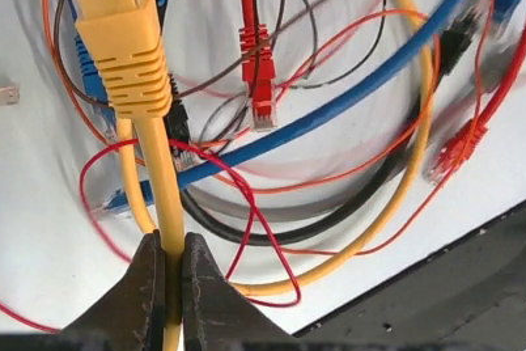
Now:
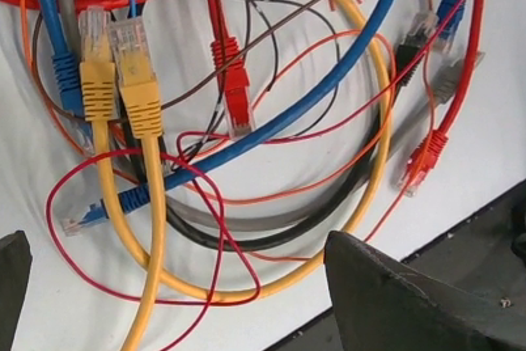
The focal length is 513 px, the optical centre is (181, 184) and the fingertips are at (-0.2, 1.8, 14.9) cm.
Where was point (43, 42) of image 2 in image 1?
[66, 22]
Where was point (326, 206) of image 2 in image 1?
[358, 196]
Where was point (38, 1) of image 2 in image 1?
out of view
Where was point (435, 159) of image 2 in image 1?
[471, 150]
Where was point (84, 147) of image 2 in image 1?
[106, 134]
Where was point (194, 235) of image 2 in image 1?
[212, 225]
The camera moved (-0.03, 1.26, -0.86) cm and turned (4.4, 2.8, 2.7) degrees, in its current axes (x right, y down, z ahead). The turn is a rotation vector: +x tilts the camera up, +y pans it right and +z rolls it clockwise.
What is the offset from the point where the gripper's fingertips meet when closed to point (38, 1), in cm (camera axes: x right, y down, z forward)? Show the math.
Match in image 1: out of view, so can't triangulate
Estimated depth ≈ 19.6 cm
Right of the camera = (x − centre x) × depth / focal length = (38 − 181) × 19.6 / 513 = -5.5 cm
Down from the camera = (y − centre y) × depth / focal length = (1 − 184) × 19.6 / 513 = -7.0 cm
Offset = (right, down, depth) − fingertips = (-5.5, -7.0, 19.6) − (-0.2, 1.8, 14.9) = (-5.3, -8.8, 4.7) cm
Between the fingers? no
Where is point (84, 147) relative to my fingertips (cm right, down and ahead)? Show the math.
Match in image 1: (106, 134)
Lens distortion: small
Corrected for the turn = (106, 134) rotated by (-4.4, -2.8, -2.7) degrees = (79, 177)
Disparity in y = 177 − 147 = 30 px
Pixels from centre = 177 − 184 = -7 px
Depth = (focal length × move down − pixels from centre × move ahead) / disparity = (513 × 1.26 − (-7) × (-0.86)) / 30 = (646.38 − 6.02) / 30 = 640.36 / 30 = 21.3 cm
Right of the camera = (x − centre x) × depth / focal length = (84 − 181) × 21.3 / 513 = -4.0 cm
Down from the camera = (y − centre y) × depth / focal length = (147 − 184) × 21.3 / 513 = -1.5 cm
Offset = (right, down, depth) − fingertips = (-4.0, -1.5, 21.3) − (-0.2, 1.8, 14.9) = (-3.8, -3.3, 6.4) cm
Between the fingers? no
